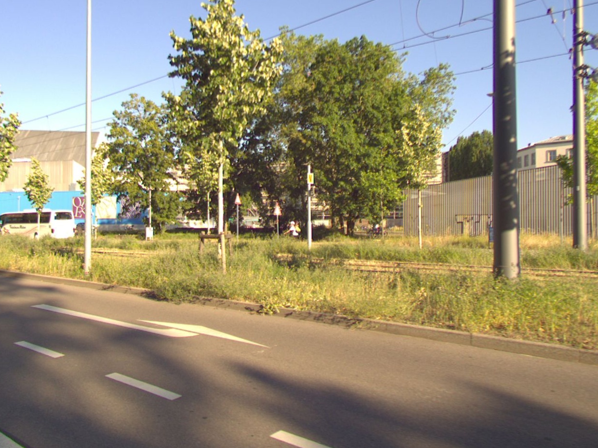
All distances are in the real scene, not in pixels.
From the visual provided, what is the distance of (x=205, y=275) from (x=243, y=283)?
0.86 meters

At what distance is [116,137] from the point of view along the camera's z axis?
4604 cm

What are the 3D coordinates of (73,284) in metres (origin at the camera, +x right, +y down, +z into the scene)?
(-5.06, 1.33, 10.28)

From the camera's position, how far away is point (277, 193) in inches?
1904

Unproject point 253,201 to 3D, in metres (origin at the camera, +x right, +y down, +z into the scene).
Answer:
(-4.29, -2.05, 44.31)

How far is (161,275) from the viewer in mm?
9482

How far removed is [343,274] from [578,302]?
4.02 meters

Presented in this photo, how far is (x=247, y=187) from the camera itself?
45025mm

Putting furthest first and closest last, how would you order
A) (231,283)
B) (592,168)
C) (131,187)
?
(131,187) → (592,168) → (231,283)

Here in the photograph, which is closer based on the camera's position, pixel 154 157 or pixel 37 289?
pixel 37 289

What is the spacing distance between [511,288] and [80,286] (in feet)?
27.2

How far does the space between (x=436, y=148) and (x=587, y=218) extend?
68.5 ft

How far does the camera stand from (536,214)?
36.1 metres

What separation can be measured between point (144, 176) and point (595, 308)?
4868cm

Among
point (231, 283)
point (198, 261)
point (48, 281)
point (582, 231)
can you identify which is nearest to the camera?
point (231, 283)

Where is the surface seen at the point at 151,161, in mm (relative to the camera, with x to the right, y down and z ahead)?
(-14044, -5789, 44255)

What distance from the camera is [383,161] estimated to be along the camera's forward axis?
1364 inches

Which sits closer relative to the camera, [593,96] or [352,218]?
[593,96]

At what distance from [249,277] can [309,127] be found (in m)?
33.5

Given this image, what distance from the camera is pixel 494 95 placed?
794cm

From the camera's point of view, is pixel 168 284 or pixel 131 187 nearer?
pixel 168 284

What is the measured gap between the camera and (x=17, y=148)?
16576mm

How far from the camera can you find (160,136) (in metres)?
44.9
